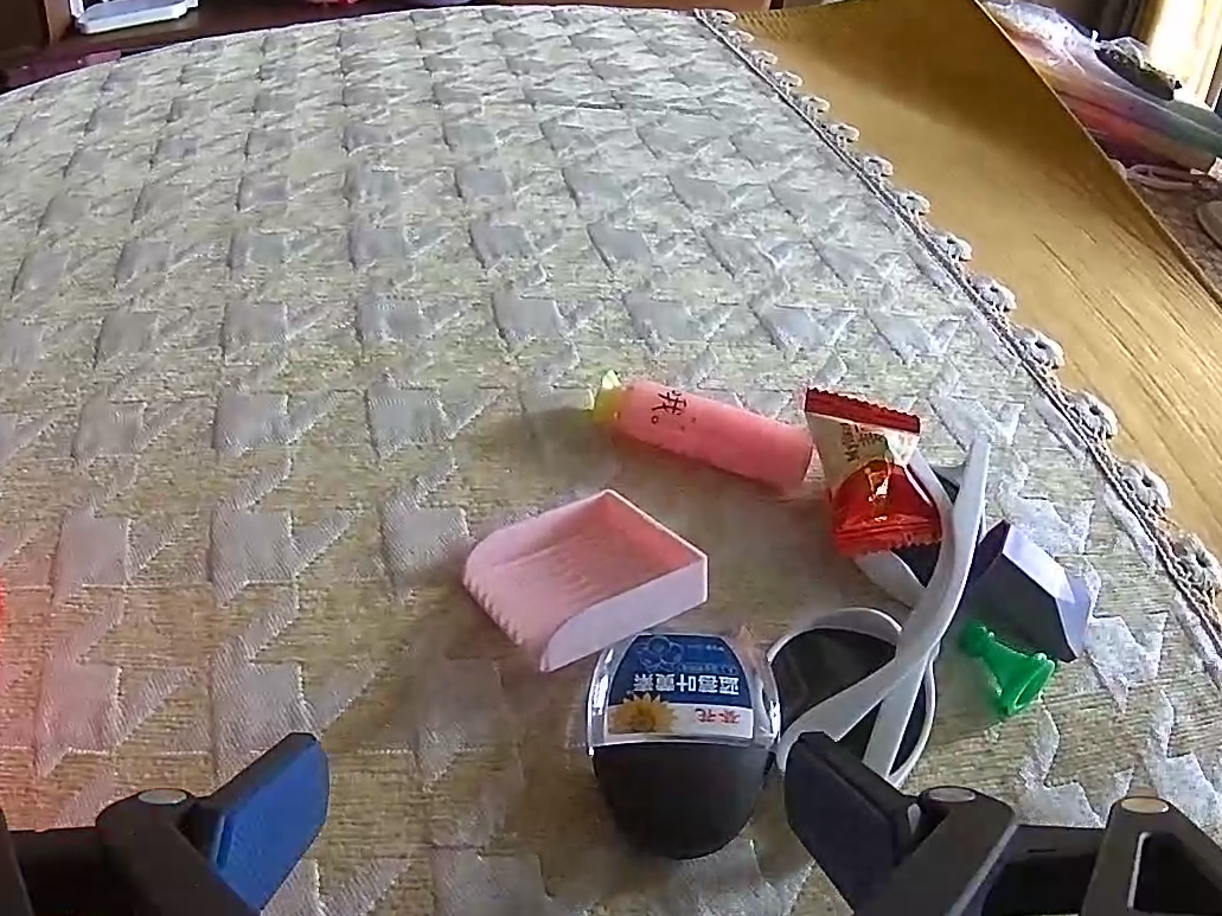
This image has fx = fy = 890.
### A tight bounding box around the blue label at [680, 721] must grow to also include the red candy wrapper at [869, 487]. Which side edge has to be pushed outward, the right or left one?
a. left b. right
b. right

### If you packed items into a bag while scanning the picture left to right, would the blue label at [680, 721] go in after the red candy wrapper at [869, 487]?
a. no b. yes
a. no

